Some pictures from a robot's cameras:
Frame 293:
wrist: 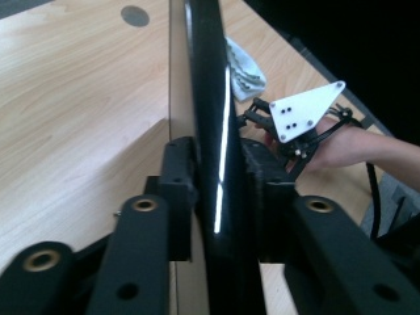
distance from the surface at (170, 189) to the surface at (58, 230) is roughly 28.1 centimeters
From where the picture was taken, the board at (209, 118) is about 8.7 centimeters away.
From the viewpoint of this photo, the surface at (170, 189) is 8.1 centimeters away.
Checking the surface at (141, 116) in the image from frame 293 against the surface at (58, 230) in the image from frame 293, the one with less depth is the surface at (58, 230) in the image from frame 293.
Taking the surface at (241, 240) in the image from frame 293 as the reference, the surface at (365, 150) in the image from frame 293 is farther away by 33.2 centimeters.
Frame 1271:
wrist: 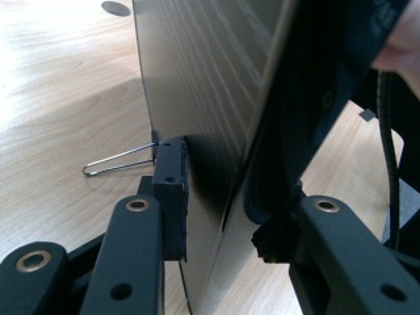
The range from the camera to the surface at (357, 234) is 7.0 centimeters.
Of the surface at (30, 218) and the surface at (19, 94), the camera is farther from the surface at (19, 94).
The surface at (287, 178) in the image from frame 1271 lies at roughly 6.7 centimeters from the camera.
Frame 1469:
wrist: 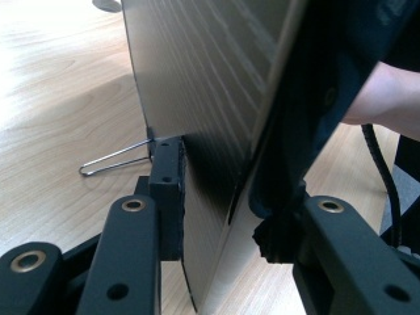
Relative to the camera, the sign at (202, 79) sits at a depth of 8.4 centimeters.
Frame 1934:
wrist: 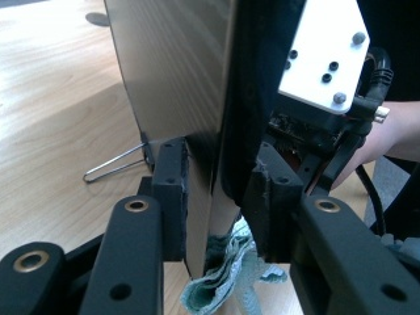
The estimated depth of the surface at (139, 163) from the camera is 31.2 centimeters.
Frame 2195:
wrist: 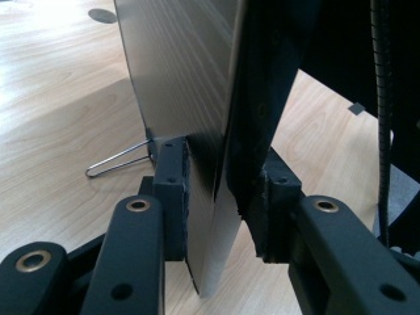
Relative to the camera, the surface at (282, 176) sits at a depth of 8.7 centimeters.
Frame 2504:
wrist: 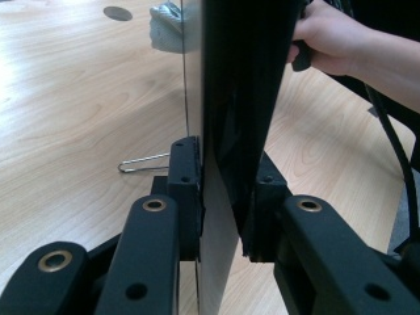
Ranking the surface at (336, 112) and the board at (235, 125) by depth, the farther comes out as the surface at (336, 112).
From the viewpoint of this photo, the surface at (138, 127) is 32.4 centimeters away.
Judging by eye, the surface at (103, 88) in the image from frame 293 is 39.7 centimeters from the camera.
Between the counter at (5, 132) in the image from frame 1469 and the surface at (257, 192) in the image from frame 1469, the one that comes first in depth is the surface at (257, 192) in the image from frame 1469.
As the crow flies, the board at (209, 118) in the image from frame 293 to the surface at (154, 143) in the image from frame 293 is 31.8 centimeters.
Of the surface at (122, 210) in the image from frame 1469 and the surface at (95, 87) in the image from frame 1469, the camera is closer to the surface at (122, 210) in the image from frame 1469.
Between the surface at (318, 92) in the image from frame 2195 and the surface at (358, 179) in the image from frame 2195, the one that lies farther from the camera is the surface at (318, 92) in the image from frame 2195.
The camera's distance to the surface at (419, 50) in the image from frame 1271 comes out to 24.7 centimeters.
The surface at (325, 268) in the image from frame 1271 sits 6.4 centimeters from the camera.
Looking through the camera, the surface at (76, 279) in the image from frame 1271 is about 6.4 centimeters away.
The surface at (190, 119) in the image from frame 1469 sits 10.8 centimeters from the camera.
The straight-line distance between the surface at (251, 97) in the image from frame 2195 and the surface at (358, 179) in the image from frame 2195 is 41.0 centimeters.
